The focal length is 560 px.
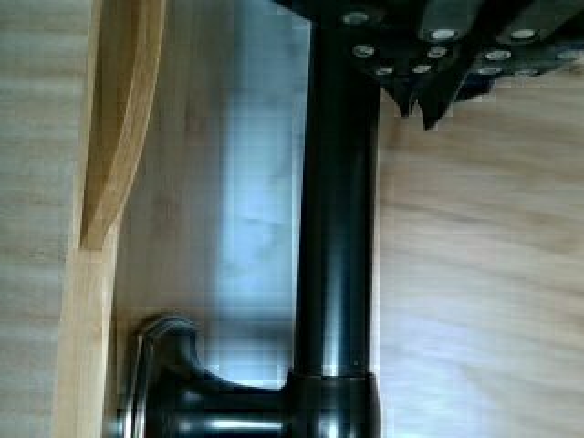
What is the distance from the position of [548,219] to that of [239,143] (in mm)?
134

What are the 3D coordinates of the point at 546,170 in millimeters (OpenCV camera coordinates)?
(105, -20, 229)

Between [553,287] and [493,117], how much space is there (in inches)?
2.90

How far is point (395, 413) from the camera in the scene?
0.746 feet

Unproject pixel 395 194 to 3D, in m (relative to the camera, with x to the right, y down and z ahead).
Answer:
(0.043, -0.010, 0.234)

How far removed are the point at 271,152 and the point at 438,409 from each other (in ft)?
0.42

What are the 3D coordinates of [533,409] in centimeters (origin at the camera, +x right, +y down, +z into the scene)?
(9.6, 7.5, 22.2)

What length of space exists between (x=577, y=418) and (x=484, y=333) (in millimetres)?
47

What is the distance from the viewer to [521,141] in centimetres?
23.2

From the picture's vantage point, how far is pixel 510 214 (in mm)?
230

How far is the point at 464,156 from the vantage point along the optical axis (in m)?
0.23

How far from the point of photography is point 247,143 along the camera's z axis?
0.821 ft

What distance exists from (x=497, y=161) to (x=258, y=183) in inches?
4.01

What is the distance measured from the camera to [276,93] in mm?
250

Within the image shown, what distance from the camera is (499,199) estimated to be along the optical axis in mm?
231

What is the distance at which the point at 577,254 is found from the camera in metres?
0.23

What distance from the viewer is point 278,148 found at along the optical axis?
0.816 feet

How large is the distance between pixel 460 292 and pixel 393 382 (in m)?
0.05
